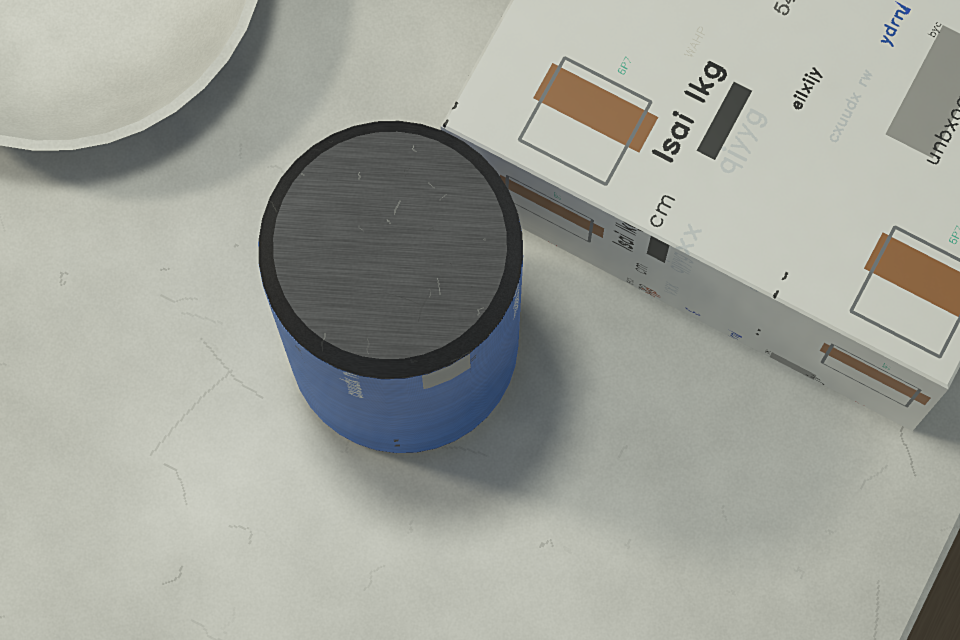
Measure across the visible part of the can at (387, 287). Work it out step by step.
Actual span: about 6.4 cm
Edges: (263, 287), (521, 287)
Span in the image = 521 - 263 = 258 px
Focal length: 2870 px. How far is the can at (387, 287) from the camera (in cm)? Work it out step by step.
Distance = focal length * actual span / span in the image = 2870 * 6.4 / 258 = 71.2 cm
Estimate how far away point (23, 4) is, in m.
0.846
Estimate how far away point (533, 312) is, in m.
0.831
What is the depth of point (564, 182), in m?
0.769
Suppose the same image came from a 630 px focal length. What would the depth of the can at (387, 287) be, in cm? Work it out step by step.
Distance = focal length * actual span / span in the image = 630 * 6.4 / 258 = 15.6 cm
